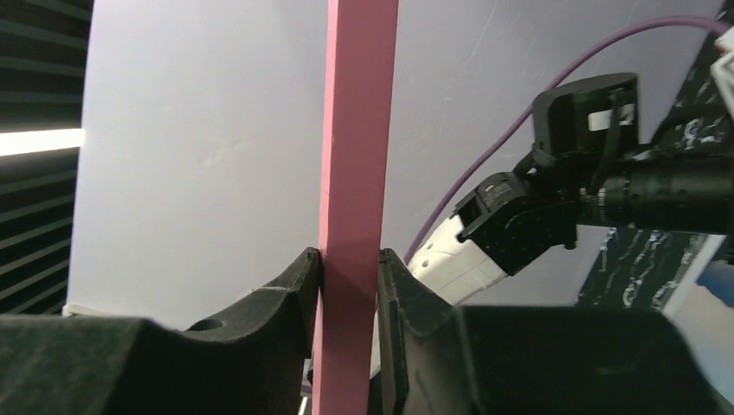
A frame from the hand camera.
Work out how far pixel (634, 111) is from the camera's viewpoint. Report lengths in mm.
roughly 262 millimeters
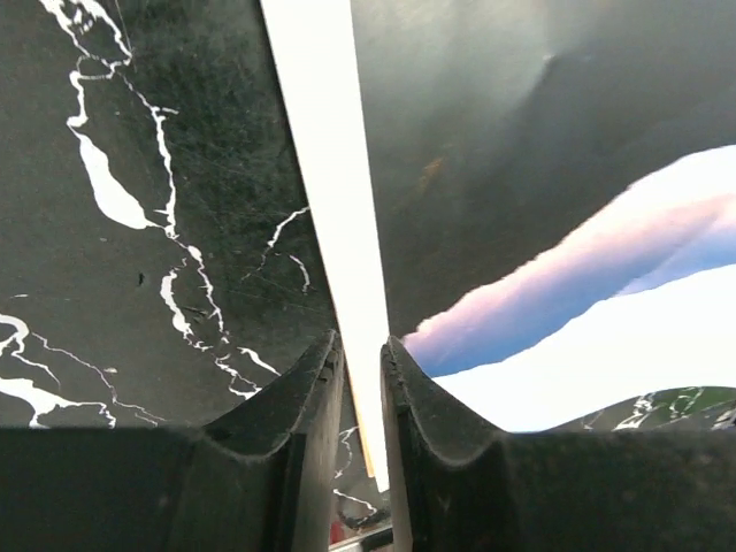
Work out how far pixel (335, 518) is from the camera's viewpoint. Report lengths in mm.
roughly 289 millimeters
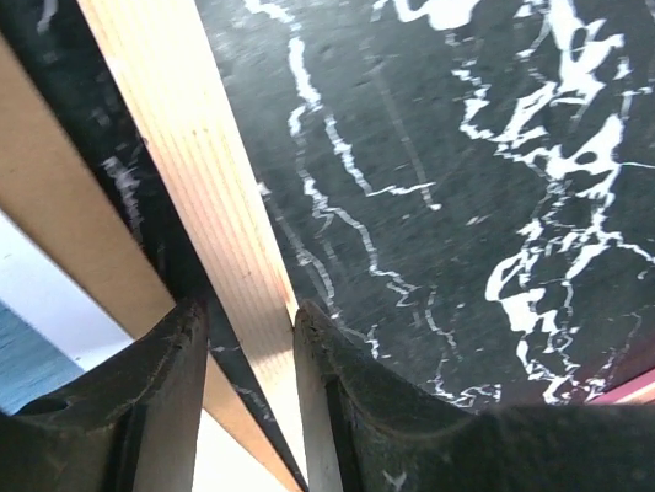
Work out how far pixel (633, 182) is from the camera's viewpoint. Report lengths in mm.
roughly 205 millimeters
